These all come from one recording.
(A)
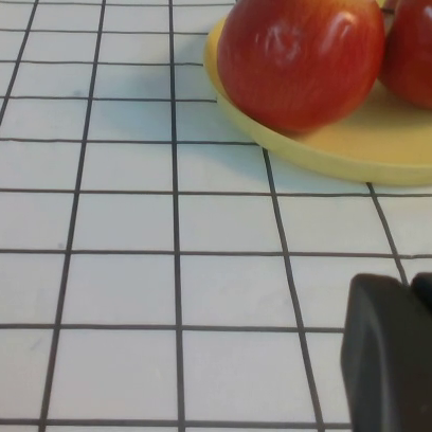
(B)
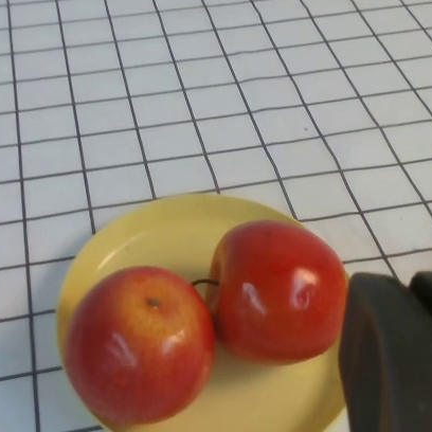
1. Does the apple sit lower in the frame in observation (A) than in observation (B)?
No.
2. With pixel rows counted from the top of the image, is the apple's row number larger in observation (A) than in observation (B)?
No.
